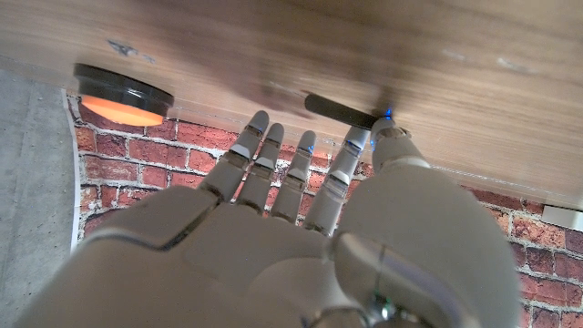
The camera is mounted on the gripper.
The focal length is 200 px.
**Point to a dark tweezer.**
(339, 111)

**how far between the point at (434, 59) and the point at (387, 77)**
0.021 meters

